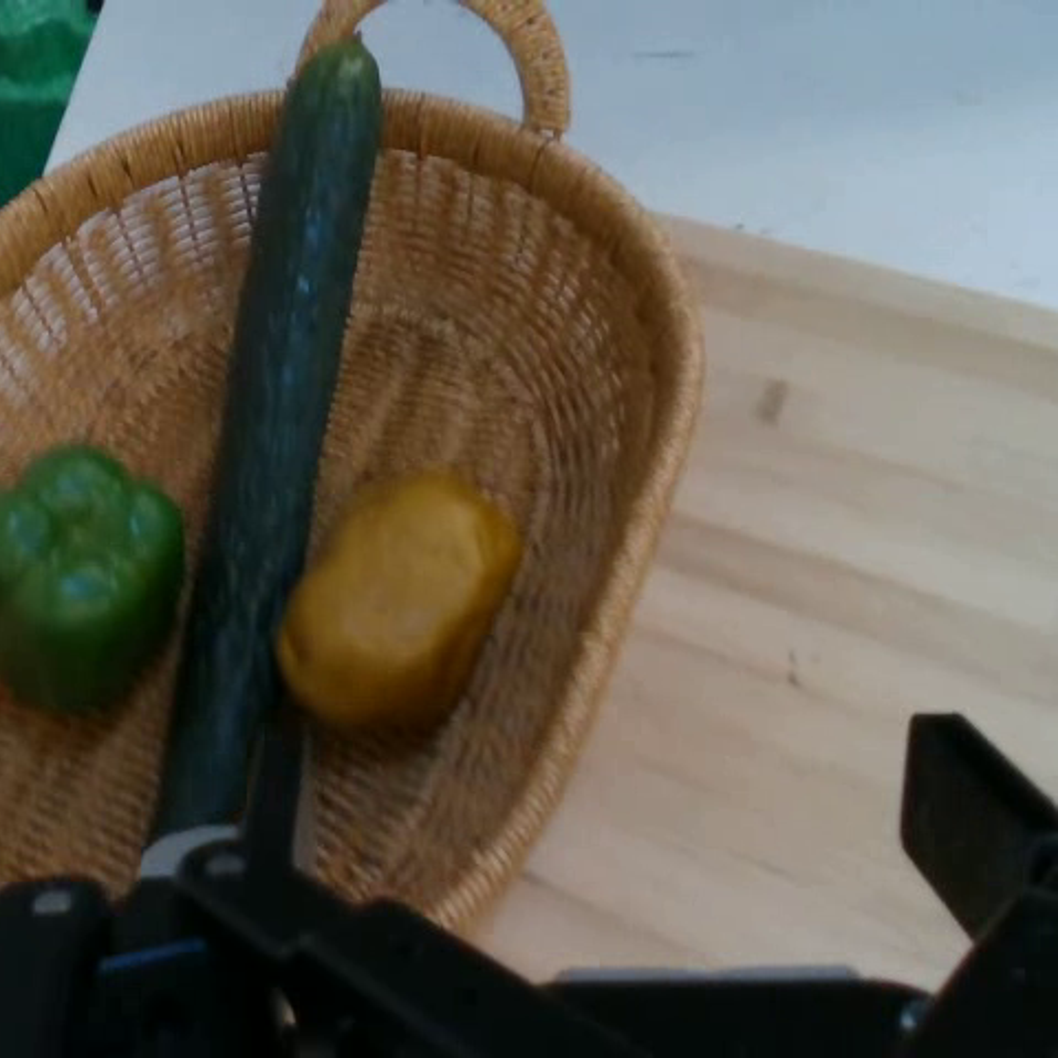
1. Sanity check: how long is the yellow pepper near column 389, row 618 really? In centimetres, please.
around 8.7cm
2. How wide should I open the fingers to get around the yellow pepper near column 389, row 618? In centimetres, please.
around 5.7cm
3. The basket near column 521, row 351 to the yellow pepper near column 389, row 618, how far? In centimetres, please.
around 15.6cm
